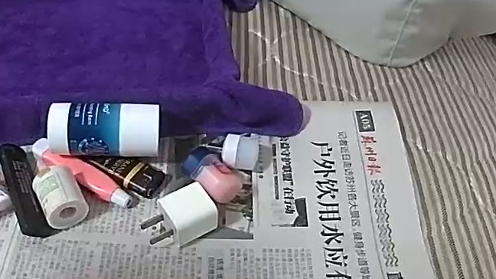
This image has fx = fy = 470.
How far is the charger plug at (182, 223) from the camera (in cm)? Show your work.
Physical span ≈ 3.1 cm
Edge pixels: (167, 194), (191, 241)
Apparent span = √((191 − 167)² + (241 − 194)²) = 53 px
Distance = focal length × physical span / apparent span = 470 × 3.1 / 53 = 27.5 cm
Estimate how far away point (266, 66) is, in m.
0.406
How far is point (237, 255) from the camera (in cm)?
28.5
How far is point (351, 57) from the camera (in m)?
0.418
